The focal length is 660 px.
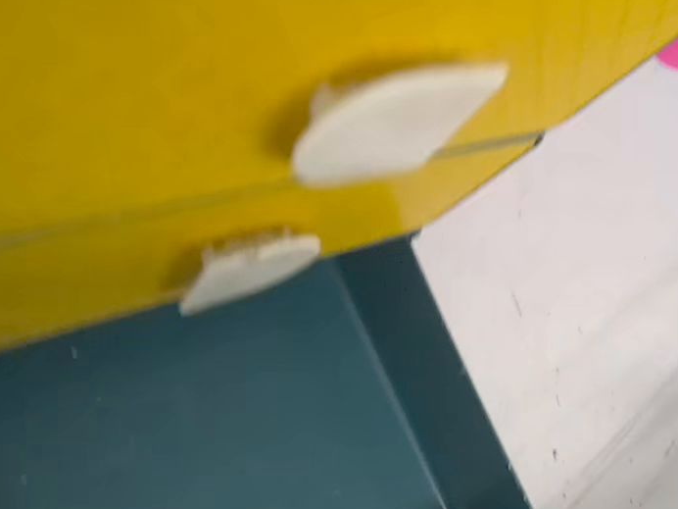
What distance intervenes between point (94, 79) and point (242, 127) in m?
0.031

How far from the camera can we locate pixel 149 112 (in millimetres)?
103

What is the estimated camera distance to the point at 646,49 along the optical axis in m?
0.164

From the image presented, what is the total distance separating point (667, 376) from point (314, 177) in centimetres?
38.3

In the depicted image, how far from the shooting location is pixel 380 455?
0.306 meters

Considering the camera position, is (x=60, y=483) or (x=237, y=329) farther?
(x=237, y=329)

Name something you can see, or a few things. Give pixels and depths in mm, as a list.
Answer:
- open drawer [193,485]: 264 mm

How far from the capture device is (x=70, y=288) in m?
0.161

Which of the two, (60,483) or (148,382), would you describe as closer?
(60,483)

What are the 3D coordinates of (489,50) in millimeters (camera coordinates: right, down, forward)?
(30, -36, 128)

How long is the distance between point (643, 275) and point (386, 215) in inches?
11.69

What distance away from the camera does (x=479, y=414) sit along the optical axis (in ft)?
0.898

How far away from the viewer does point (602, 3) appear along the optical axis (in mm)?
127

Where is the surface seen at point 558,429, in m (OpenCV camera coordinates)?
(0.131, 0.096, 0.365)

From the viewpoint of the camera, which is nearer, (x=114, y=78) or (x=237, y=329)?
(x=114, y=78)

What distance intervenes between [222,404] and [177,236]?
13.8 centimetres

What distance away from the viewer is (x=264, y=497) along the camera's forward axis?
275 millimetres

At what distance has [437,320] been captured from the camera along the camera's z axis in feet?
0.916
